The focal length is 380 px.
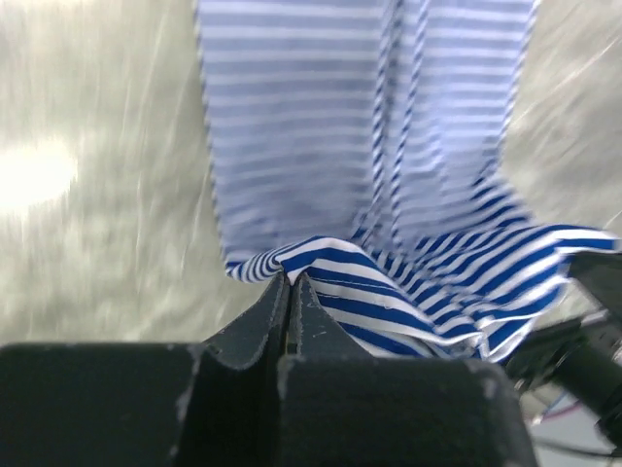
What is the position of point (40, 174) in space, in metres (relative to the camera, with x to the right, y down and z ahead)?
(-0.122, -0.028, 0.171)

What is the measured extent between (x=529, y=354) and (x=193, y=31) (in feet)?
1.362

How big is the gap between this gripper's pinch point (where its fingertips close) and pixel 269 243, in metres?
0.082

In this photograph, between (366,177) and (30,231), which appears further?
(366,177)

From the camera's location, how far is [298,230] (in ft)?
0.766

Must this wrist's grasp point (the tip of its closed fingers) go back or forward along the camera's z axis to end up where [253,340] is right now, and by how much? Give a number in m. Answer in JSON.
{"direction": "back", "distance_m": 0.067}

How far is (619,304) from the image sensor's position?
6.96 inches

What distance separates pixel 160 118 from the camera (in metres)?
0.180

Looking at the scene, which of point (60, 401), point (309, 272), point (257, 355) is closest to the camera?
point (60, 401)

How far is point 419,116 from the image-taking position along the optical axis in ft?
0.757

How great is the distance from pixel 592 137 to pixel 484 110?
12.3 cm

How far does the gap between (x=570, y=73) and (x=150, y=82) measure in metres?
0.276

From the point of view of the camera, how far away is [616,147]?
1.046 ft

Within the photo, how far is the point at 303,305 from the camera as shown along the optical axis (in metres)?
0.107

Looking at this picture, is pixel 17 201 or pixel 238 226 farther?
pixel 238 226

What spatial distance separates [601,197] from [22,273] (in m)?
0.436

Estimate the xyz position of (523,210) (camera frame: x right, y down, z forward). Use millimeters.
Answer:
(143, -17, 252)

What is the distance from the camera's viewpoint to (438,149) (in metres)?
0.246

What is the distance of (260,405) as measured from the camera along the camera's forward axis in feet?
0.181

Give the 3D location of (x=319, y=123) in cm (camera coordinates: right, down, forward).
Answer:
(0.5, -6.2, 21.1)

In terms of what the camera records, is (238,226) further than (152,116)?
Yes

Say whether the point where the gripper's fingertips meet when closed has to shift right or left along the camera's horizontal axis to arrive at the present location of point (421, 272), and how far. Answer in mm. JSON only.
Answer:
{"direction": "right", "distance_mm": 71}

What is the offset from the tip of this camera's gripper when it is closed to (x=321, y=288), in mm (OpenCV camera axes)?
(11, 3, 2)

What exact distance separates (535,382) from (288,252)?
40.9cm

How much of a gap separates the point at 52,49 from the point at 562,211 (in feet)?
1.220

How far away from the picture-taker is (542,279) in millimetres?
175

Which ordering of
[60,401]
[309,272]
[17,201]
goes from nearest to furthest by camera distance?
[60,401] < [309,272] < [17,201]
